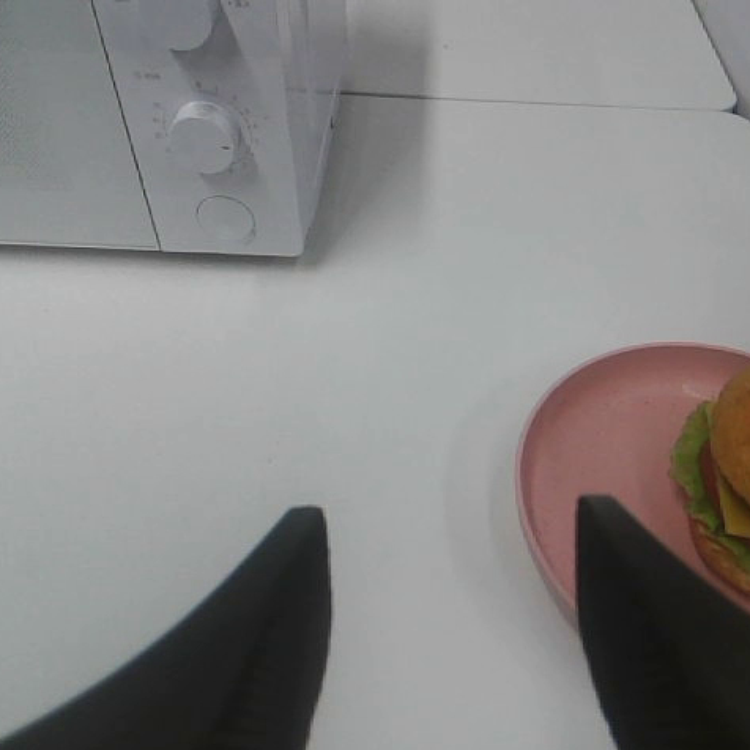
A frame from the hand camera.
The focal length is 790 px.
**In image terms, is the pink plate at column 602, row 432 left of the end effector? Reply YES or NO.**
NO

**how far ahead along the gripper direction is the pink plate at column 602, row 432
Give it in cm.**
~28.7 cm

